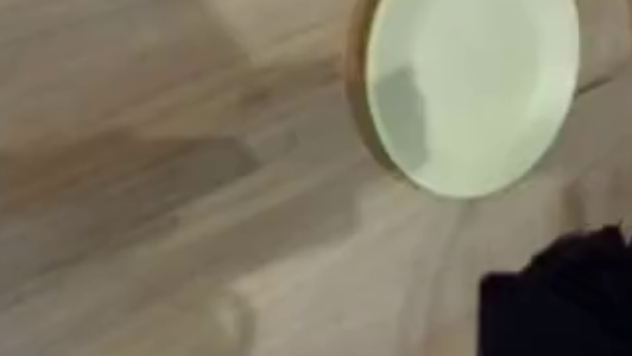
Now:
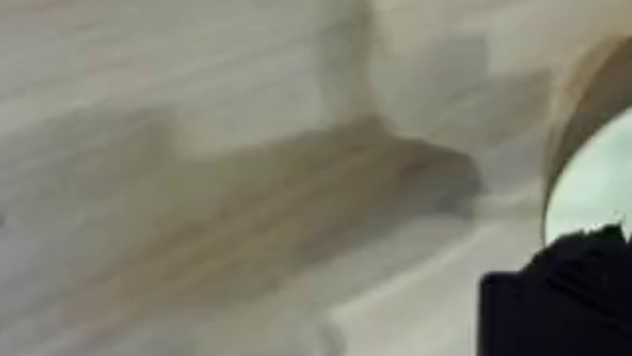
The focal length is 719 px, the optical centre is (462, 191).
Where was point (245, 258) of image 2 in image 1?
[106, 165]
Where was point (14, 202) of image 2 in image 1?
out of view
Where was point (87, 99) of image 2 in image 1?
out of view
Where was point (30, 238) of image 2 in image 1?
out of view
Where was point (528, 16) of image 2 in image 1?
out of view
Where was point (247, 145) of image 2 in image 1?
[96, 64]
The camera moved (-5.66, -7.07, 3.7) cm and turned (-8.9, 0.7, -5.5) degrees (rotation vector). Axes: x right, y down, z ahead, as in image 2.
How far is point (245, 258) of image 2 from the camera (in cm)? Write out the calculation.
Match in image 1: (106, 165)
Lens distortion: small
Without the rotation = (106, 165) rotated by (8.9, -0.7, 5.5) degrees = (97, 15)
Parallax in y = 15 − 258 = -243 px
Pixels from centre = 15 − 191 = -176 px
Depth = (focal length × move down − pixels from centre × move ahead) ÷ parallax = (719 × (-7.07) − (-176) × 3.7) ÷ (-243) = (-5083.33 − (-651.2)) ÷ (-243) = -4432.13 ÷ (-243) = 18.2 cm
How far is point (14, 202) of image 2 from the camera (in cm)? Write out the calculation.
Match in image 1: out of view, so can't triangulate
Depth ≈ 14.4 cm
